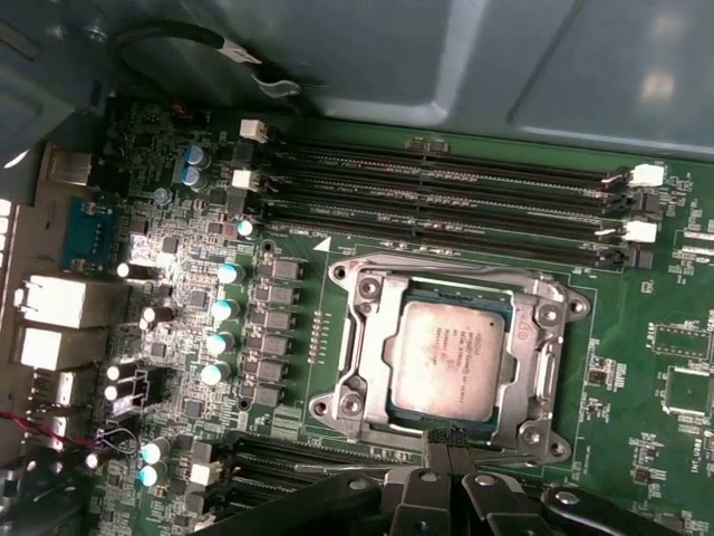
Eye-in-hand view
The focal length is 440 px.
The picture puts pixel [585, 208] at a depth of 171 mm.
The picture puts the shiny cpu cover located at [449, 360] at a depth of 168 mm.
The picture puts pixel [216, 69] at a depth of 160 mm.
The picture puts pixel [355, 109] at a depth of 181 mm.
